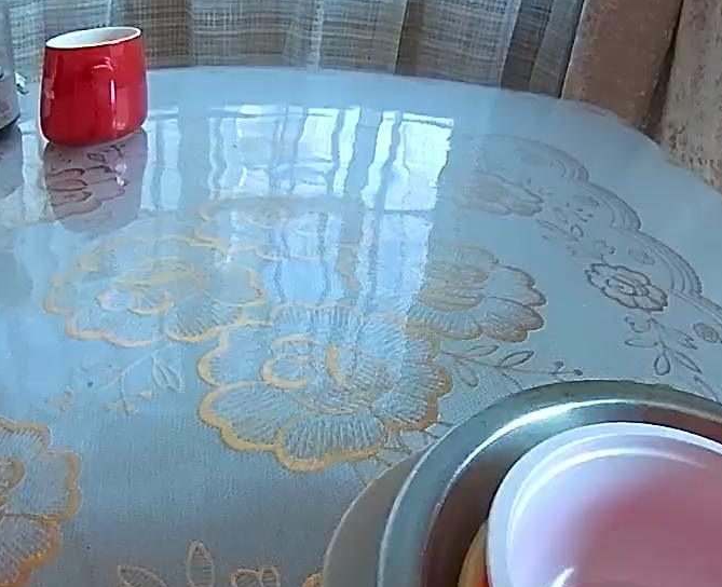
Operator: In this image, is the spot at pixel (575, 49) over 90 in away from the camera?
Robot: No.
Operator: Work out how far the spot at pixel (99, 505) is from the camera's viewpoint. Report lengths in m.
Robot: 0.216 m.
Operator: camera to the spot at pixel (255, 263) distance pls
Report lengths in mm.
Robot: 364 mm.
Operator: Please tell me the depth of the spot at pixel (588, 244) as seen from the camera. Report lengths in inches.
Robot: 17.8 in.
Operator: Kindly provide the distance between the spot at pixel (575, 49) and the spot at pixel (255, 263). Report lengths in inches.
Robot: 31.1 in.
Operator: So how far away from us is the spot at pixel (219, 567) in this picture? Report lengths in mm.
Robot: 200 mm.
